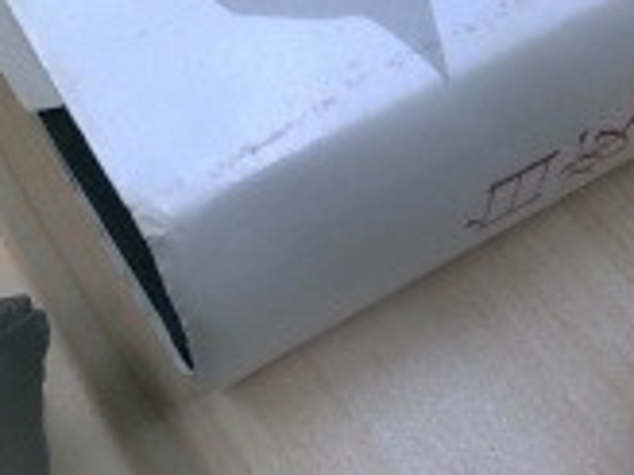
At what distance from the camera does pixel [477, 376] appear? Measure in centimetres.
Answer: The depth is 10.5 centimetres.
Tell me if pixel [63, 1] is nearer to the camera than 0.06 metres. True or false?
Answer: false
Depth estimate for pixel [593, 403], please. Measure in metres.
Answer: Maybe 0.103 metres.
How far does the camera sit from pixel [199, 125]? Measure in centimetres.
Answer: Maybe 7.3 centimetres.
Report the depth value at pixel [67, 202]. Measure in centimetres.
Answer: The camera is 12.0 centimetres from pixel [67, 202].
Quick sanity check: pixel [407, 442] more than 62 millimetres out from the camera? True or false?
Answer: true
